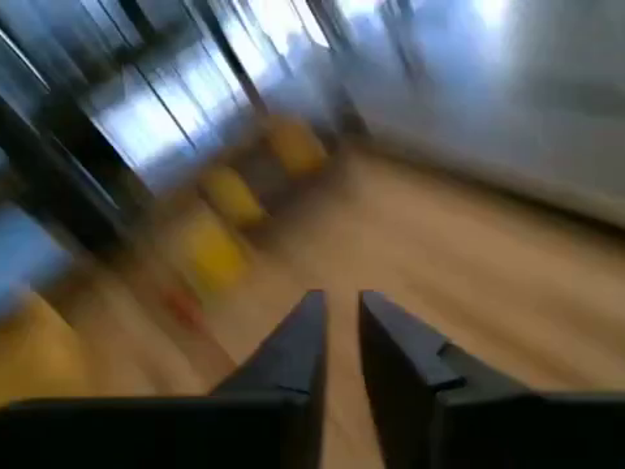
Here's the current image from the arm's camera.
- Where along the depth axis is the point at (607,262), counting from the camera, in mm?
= 370
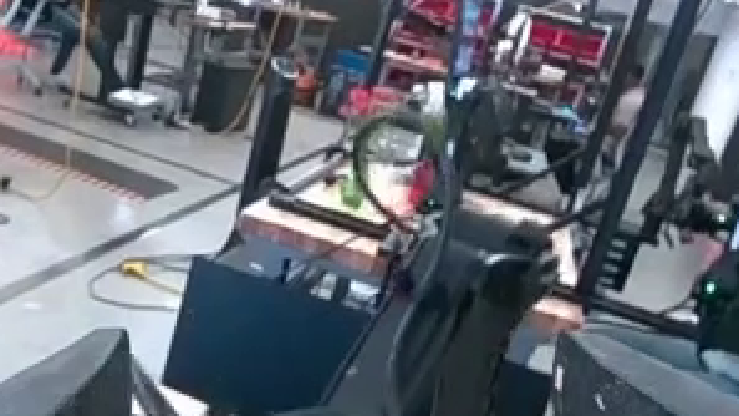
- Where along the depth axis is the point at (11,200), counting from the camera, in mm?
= 3907
